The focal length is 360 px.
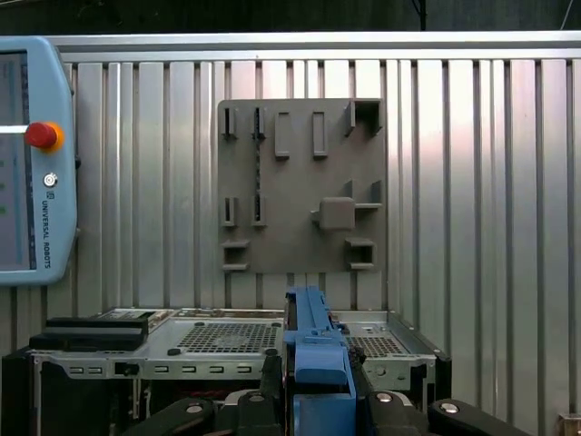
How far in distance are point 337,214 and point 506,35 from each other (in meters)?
0.36

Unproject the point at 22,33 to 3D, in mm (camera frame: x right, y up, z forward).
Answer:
(-947, 674, 1263)

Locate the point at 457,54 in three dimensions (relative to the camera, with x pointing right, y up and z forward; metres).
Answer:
(0.215, 0.214, 0.453)

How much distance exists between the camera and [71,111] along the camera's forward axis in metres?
0.42

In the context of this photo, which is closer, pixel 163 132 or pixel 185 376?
pixel 185 376

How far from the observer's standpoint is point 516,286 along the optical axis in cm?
45.3

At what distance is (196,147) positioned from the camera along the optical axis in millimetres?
458

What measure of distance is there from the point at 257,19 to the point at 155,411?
4.178 ft

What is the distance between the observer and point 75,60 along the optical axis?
0.46 m

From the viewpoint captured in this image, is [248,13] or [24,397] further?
[248,13]

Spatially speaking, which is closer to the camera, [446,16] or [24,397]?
[24,397]

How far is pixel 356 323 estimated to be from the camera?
17.07 inches

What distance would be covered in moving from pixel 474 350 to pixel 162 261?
41.0 centimetres

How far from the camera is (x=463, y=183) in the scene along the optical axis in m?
0.45

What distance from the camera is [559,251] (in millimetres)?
453

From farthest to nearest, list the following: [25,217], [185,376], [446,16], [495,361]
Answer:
1. [446,16]
2. [495,361]
3. [25,217]
4. [185,376]

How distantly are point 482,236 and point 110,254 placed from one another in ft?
1.55

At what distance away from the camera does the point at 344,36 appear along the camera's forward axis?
1.487 feet

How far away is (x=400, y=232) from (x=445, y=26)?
114.5 cm

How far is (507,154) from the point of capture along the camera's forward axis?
17.92 inches

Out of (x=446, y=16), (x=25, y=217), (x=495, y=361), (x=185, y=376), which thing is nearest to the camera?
(x=185, y=376)

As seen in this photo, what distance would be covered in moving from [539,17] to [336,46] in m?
1.27

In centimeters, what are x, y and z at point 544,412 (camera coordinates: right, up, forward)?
(32.4, -24.1, 45.3)
